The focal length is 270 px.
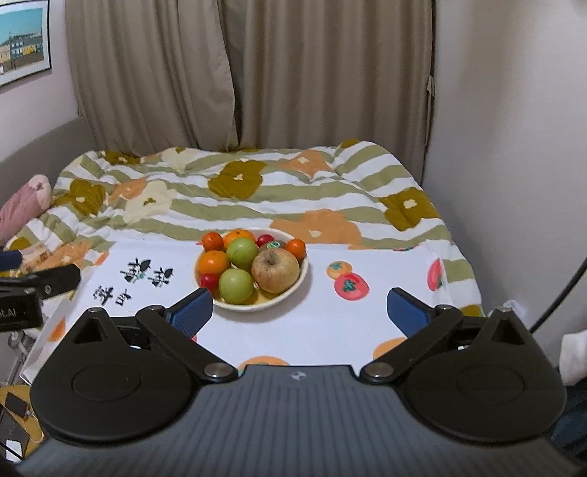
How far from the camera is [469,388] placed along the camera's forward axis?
4.3cm

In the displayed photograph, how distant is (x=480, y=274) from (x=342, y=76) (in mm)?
1116

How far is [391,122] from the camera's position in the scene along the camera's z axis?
1.36 meters

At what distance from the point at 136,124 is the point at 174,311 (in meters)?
1.76

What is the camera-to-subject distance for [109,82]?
1197 millimetres

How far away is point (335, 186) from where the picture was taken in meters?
0.99

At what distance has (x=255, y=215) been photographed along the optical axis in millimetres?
939

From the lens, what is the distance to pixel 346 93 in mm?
1282

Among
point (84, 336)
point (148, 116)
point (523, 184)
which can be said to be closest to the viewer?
point (84, 336)

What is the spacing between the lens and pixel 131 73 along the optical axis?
3.904ft

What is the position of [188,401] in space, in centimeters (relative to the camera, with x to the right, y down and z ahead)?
(-2.2, 3.6, 4.4)

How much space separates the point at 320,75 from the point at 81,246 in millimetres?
1325

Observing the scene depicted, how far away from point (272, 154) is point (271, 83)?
380 millimetres

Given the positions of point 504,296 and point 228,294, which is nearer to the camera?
point 228,294

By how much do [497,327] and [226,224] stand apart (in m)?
0.90

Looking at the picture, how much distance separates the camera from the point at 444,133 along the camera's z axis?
113.5cm

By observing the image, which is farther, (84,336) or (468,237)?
(468,237)

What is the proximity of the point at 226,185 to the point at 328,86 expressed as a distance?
2.397ft

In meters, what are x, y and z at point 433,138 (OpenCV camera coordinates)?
(0.716, -0.465, 1.261)

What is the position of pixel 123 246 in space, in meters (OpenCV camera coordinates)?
(-0.403, 0.045, 0.542)

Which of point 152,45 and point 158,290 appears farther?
point 152,45

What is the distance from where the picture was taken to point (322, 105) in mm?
1321

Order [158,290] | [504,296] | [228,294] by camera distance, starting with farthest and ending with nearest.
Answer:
1. [504,296]
2. [158,290]
3. [228,294]
